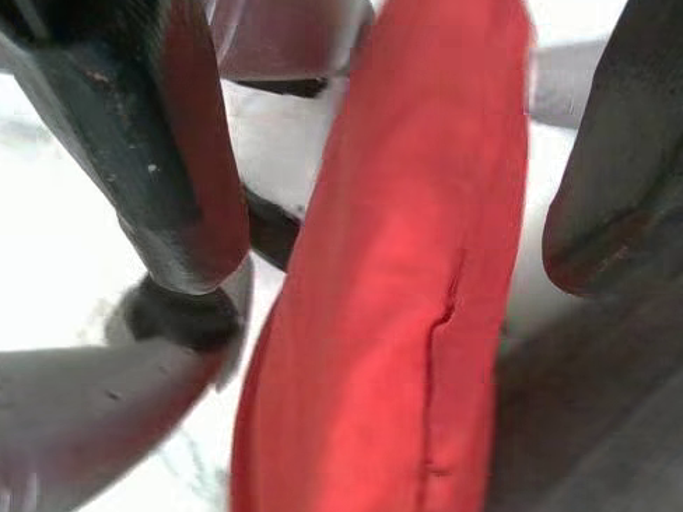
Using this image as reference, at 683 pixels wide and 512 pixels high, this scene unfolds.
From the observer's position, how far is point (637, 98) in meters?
0.07

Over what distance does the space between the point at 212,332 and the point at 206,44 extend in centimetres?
37.4

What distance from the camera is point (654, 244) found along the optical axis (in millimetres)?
70

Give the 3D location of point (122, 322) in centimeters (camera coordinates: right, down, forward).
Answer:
(-16.0, 4.9, 40.5)

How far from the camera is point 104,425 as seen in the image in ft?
1.00

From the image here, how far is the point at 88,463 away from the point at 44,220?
565mm

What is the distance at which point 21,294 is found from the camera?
31.36 inches

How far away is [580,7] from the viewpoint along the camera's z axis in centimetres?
64.8

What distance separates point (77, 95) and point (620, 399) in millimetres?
479

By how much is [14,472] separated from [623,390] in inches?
16.89

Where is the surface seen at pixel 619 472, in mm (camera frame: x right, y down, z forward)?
(209, 163, 401)

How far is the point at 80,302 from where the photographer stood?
0.79 meters

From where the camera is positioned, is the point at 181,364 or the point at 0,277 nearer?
the point at 181,364

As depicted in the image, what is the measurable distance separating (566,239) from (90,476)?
11.72 inches

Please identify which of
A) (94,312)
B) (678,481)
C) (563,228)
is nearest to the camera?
(563,228)

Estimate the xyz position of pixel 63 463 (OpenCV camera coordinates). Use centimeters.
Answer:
(-14.2, 10.7, 28.0)

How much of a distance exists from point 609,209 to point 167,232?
0.196 feet

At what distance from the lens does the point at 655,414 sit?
1.330 ft

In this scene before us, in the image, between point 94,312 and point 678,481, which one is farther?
point 94,312

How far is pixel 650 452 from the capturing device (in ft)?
1.29

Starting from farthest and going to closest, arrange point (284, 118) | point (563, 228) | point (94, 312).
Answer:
point (94, 312)
point (284, 118)
point (563, 228)

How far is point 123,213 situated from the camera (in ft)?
0.23

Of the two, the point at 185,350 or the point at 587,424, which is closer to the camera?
the point at 185,350
